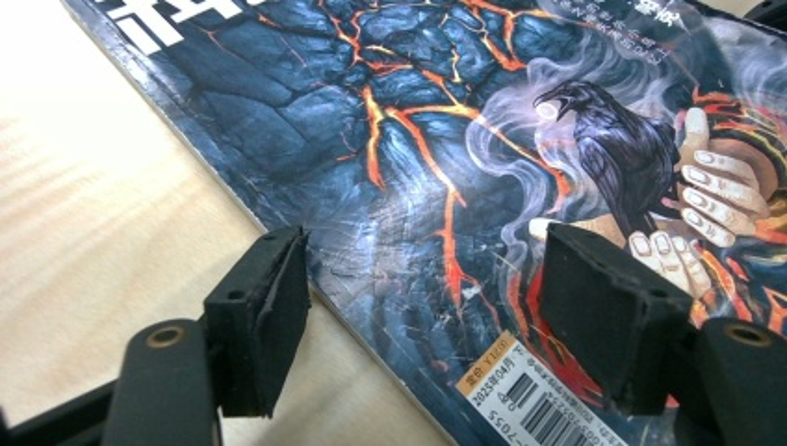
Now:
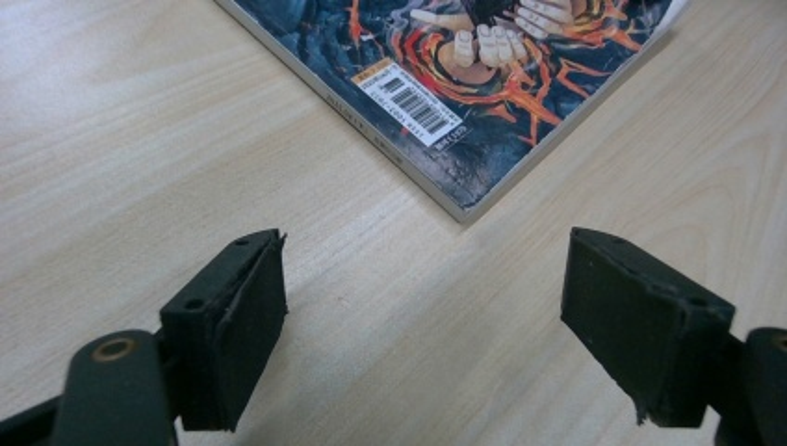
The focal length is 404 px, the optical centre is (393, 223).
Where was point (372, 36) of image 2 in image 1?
[478, 288]
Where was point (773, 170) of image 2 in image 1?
out of view
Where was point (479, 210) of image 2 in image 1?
out of view
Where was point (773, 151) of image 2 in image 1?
out of view
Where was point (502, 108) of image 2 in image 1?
hidden
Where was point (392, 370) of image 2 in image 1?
out of view
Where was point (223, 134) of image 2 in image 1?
out of view
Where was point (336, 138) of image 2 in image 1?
out of view
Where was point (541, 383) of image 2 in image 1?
out of view
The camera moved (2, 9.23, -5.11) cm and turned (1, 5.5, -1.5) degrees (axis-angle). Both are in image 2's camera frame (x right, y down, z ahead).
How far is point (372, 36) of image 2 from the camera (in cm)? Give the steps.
Match in image 1: (478, 288)
Lens distortion: small
Corrected for the turn = (478, 288) rotated by (-1, -5.5, 1.5) degrees = (437, 296)
Disparity in y = 296 − 36 = 260 px
Pixels from centre = 296 − 223 = 73 px
Depth = (focal length × move down − pixels from centre × move ahead) ÷ disparity = (404 × 9.23 − 73 × (-5.11)) ÷ 260 = (3728.92 − (-373.03)) ÷ 260 = 4101.95 ÷ 260 = 15.8 cm
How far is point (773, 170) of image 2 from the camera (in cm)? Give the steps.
Match in image 1: out of view, so can't triangulate
Estimated depth ≈ 17.4 cm
